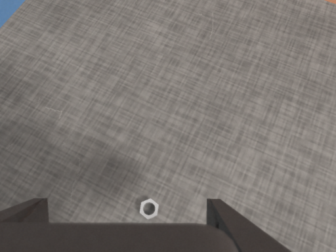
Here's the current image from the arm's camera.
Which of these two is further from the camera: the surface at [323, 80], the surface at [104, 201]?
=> the surface at [323, 80]
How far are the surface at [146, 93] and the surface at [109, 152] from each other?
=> 2 inches
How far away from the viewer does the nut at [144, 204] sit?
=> 6 inches
